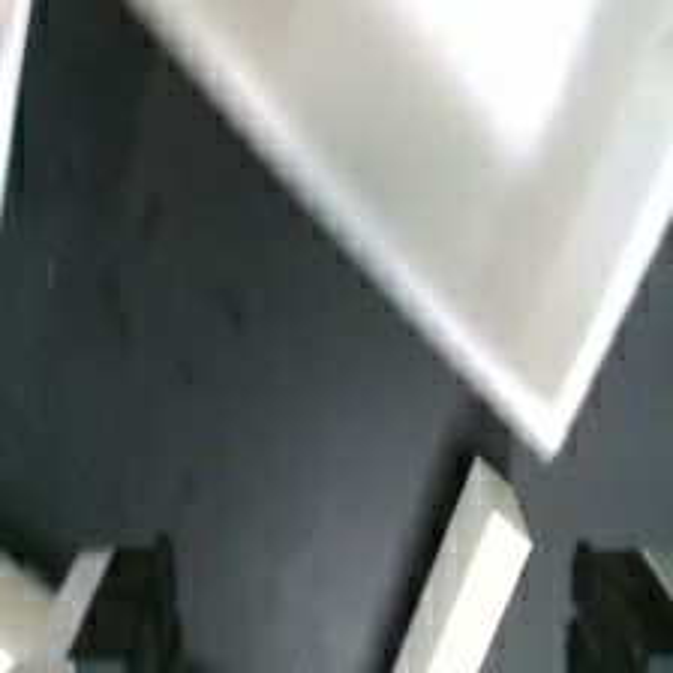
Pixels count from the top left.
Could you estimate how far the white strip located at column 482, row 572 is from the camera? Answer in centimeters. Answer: 21.8
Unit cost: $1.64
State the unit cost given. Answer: It is $1.64.
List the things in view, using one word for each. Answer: tray, block, surface, gripper
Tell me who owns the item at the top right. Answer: The photo can't show who owns it, so I can't tell.
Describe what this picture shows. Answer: A close, blurry view of a dark surface with a white open tray-like object at the top right, a white rectangular block below it, and dark gripper fingertips at the bottom corners.
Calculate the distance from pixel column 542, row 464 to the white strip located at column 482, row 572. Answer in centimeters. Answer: 4.9
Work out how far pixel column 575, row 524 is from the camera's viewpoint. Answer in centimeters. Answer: 24.5
